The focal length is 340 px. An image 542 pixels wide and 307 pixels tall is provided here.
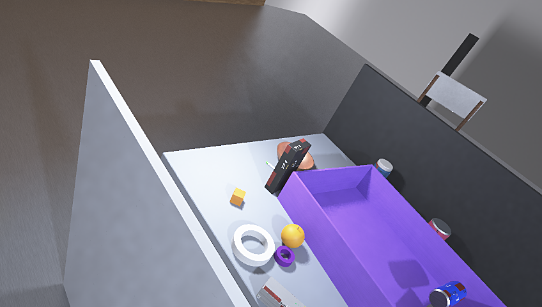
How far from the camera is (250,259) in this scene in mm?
844

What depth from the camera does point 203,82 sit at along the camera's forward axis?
2.810 m

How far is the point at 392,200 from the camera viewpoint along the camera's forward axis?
3.971 feet

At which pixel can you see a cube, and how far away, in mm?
(238, 196), 982 mm

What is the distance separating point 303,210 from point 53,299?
36.37 inches

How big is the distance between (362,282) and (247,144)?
634 millimetres

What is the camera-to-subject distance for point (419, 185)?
1300 mm

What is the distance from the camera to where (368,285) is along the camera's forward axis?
2.726 feet

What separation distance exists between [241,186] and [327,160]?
0.477 metres

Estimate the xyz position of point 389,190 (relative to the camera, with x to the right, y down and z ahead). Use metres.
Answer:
(0.424, 0.131, 1.219)

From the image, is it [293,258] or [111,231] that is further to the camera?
[293,258]

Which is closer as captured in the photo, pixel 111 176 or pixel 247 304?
pixel 247 304

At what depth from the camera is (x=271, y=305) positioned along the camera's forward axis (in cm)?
77.8

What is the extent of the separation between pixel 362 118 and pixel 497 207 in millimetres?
583

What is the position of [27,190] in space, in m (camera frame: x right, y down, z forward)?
(-1.031, 0.158, 1.441)

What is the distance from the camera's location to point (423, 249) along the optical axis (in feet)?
3.700

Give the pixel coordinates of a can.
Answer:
(447, 294)

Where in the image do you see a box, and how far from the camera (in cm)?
[287, 164], 103.4 cm

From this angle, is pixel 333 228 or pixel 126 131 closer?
pixel 126 131

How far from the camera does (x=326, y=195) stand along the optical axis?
1.216 m
